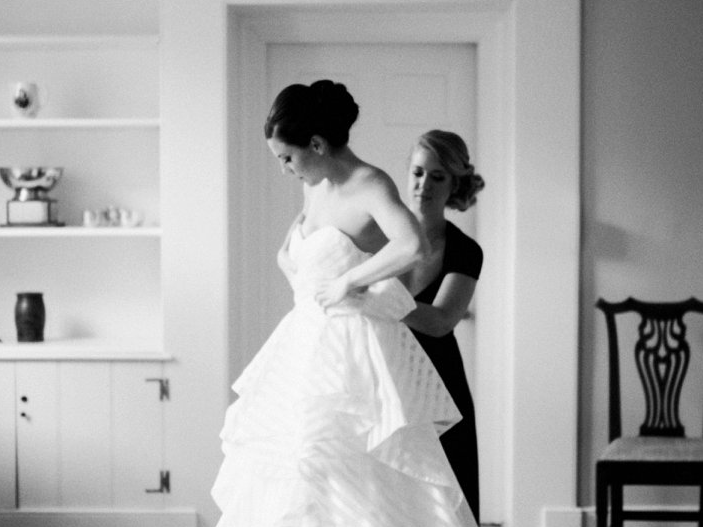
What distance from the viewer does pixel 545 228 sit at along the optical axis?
5.25 metres

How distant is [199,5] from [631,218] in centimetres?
191

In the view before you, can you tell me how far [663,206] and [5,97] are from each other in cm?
279

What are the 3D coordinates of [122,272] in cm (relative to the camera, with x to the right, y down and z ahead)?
(-98, 4, 570)

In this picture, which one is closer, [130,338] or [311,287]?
[311,287]

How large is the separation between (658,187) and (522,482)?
1301 millimetres

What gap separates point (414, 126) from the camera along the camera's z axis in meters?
5.60

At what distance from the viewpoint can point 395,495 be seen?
327 cm

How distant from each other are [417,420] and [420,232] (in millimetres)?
481

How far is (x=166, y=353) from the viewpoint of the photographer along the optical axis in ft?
17.3

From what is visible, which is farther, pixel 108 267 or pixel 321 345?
pixel 108 267

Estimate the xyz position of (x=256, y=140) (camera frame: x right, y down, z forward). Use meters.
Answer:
(-0.40, -0.52, 5.57)

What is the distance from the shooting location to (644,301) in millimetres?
5297

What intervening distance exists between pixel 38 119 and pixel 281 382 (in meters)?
2.52

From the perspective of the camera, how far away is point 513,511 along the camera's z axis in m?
5.32

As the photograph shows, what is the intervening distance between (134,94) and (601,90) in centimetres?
197

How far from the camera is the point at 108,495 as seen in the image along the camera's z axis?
5.35 metres

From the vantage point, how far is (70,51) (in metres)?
5.64

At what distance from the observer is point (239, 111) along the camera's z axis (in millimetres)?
5499

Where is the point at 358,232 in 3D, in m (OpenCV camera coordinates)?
(0.02, -0.08, 3.45)
